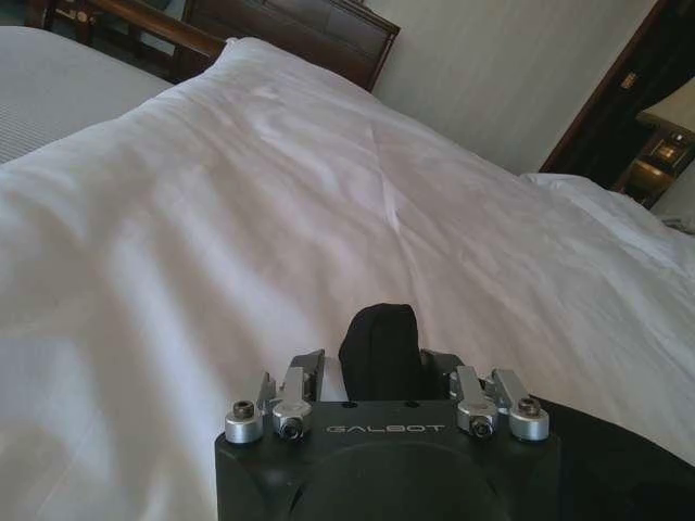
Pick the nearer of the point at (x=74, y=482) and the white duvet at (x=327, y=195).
the point at (x=74, y=482)
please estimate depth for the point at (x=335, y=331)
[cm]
approximately 25.2 cm
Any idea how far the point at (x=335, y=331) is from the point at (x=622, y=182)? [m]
approximately 2.548 m
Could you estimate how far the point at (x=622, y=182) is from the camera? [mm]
approximately 2278 mm
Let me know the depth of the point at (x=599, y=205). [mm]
approximately 1294 mm
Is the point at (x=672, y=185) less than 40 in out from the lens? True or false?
false
